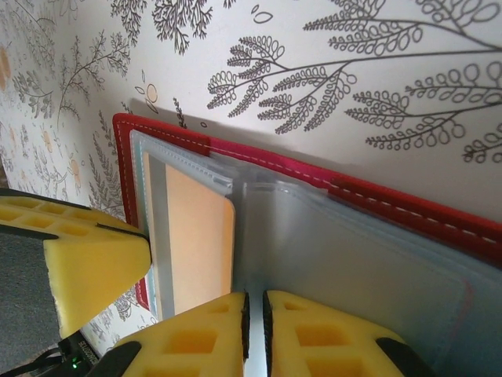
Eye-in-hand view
Exercise: find the lateral displacement from the fingertips to the tan card at pixel x=200, y=236. Answer in centimetres.
1.8 centimetres left
Homework: in the wrist camera image, how far above or below the gripper axis is the tan card at pixel x=200, y=236, in centimetres?
1.6 centimetres up
How far is the tan card at pixel x=200, y=236 beyond where the jaws currently end, along the gripper axis, in centimetres?
1.4 centimetres
